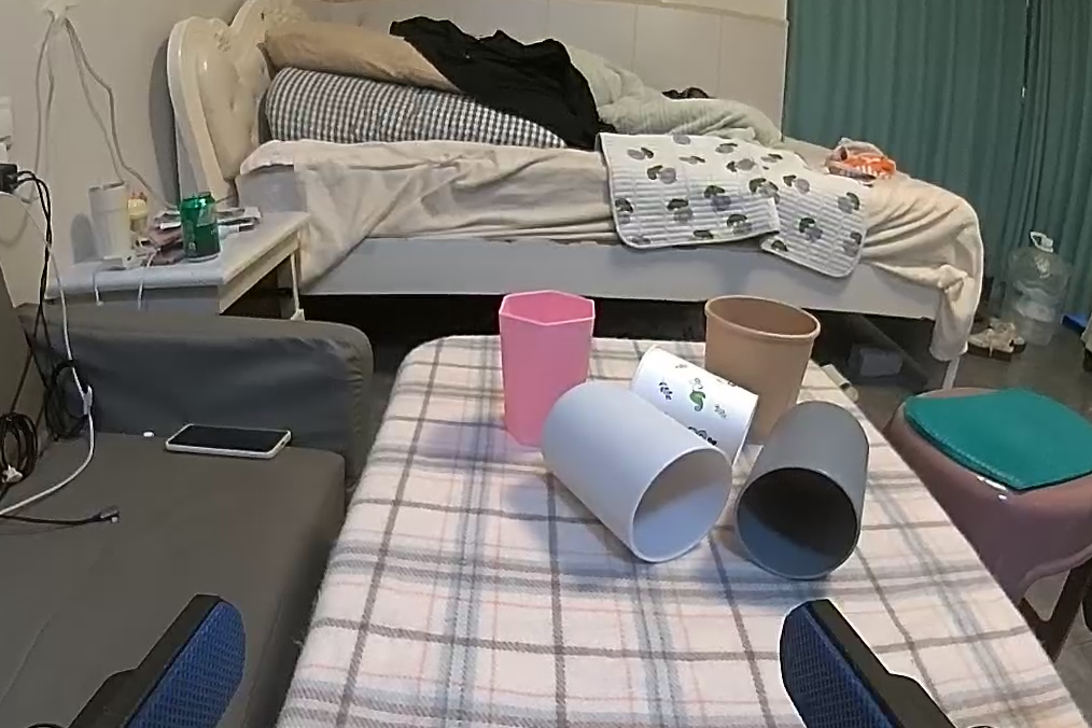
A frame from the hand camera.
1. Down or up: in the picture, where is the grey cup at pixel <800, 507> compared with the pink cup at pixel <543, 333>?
Down
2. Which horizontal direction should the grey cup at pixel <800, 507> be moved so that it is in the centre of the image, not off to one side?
Left
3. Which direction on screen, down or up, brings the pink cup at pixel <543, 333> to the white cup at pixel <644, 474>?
Down
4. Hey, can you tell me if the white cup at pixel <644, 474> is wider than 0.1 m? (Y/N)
N
